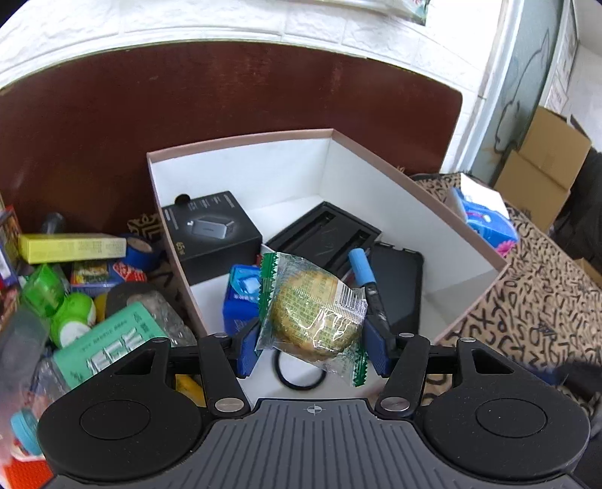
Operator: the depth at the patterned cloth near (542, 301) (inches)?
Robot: 14.2 in
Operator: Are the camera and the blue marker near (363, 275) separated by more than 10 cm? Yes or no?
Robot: yes
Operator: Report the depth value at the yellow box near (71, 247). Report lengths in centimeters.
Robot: 20.0 cm
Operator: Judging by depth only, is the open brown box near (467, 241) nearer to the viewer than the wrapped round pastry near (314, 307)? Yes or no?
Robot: no
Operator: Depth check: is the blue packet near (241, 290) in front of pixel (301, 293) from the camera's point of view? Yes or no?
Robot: no
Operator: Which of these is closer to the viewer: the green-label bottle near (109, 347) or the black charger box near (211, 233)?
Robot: the green-label bottle
